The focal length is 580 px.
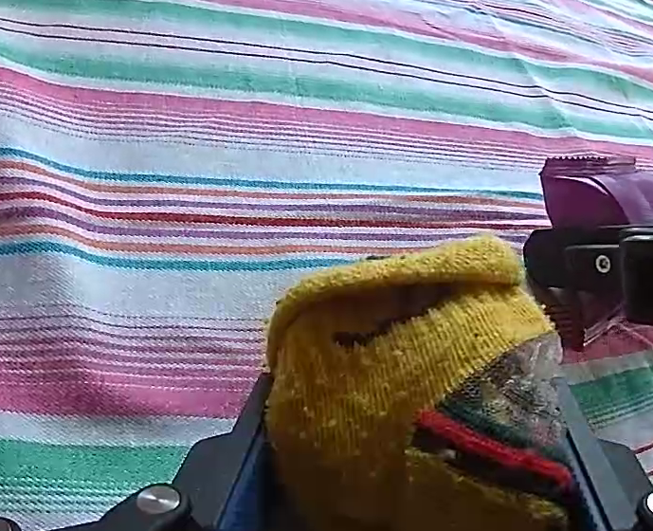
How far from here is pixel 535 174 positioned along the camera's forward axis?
0.218m

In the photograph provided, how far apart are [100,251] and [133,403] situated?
4.1 cm

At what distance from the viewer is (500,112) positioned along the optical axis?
240mm

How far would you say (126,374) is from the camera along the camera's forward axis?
118 millimetres

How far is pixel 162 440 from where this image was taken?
11.1 cm

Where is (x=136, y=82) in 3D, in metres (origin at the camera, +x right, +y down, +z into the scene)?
(-0.065, -0.060, 0.181)

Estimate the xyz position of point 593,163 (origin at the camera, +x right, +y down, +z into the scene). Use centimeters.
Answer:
(8.4, -3.2, 16.8)

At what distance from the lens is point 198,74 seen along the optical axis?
7.63 inches

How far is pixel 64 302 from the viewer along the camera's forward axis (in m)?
0.123

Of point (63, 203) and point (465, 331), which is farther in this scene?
point (63, 203)

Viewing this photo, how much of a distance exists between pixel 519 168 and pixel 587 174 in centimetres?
5.5

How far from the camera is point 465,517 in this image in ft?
0.270

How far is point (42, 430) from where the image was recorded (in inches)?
4.08

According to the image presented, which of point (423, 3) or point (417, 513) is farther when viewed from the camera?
point (423, 3)

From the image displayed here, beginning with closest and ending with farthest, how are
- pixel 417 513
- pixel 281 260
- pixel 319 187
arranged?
pixel 417 513, pixel 281 260, pixel 319 187

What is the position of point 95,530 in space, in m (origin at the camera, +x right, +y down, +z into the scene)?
(-0.038, 0.041, 0.080)

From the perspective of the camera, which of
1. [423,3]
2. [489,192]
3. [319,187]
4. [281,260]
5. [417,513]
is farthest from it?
[423,3]

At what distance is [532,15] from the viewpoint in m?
0.328

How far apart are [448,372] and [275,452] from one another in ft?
0.113

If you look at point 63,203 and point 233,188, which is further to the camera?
point 233,188

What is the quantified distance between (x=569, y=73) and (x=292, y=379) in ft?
0.878

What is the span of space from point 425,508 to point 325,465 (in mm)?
17

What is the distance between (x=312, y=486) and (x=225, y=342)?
4.6cm
